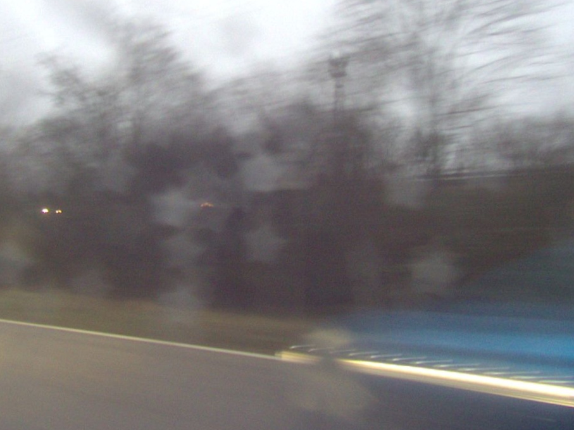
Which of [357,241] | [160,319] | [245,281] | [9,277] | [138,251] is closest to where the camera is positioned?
[160,319]

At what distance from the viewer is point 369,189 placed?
13.2 metres

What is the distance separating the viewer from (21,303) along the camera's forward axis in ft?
45.4

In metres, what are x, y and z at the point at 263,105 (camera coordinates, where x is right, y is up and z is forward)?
(-0.69, 2.97, 17.71)

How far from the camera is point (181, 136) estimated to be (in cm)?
1714

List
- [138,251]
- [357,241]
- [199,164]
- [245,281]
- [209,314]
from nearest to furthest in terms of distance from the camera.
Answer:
[209,314], [357,241], [245,281], [199,164], [138,251]

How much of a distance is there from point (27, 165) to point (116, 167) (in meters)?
5.01

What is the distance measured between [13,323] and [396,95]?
8448 millimetres

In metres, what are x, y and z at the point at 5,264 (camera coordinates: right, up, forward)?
(-9.45, -1.61, 20.31)

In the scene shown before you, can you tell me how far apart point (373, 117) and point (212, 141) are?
453 cm

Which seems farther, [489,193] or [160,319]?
[489,193]

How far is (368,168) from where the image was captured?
501 inches

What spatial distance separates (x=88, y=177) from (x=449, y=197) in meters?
10.6

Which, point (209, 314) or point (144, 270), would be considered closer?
point (209, 314)

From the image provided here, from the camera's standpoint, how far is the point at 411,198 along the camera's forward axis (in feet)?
41.9

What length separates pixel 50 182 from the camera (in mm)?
18769

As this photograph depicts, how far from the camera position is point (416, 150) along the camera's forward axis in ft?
49.6

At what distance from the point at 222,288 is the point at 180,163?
10.8 feet

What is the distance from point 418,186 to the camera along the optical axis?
42.7 ft

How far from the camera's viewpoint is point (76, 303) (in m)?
13.6

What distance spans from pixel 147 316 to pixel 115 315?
0.76 m

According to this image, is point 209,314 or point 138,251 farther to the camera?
point 138,251

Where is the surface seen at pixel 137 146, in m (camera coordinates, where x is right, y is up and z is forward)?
(-4.24, 1.88, 17.43)
